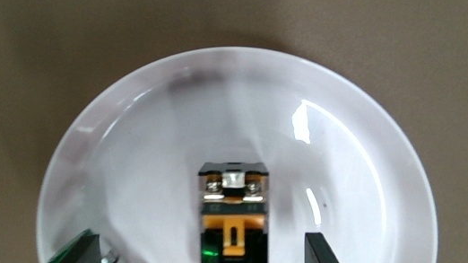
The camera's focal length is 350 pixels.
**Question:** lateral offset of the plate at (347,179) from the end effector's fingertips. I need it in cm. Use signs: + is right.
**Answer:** +7.0

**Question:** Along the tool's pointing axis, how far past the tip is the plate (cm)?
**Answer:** 0.6

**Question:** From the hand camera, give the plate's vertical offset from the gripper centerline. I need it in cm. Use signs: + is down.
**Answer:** -2.7

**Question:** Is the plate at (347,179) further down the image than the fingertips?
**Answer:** no

